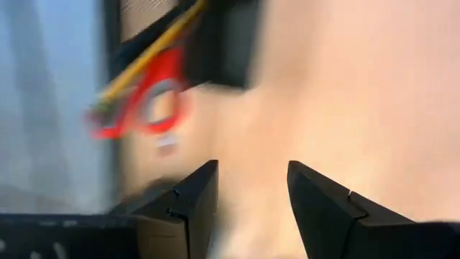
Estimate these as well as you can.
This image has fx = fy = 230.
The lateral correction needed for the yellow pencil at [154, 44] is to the left.
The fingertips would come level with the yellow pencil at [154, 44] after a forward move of 0.105 metres.
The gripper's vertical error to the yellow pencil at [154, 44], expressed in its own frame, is 0.058 metres up.
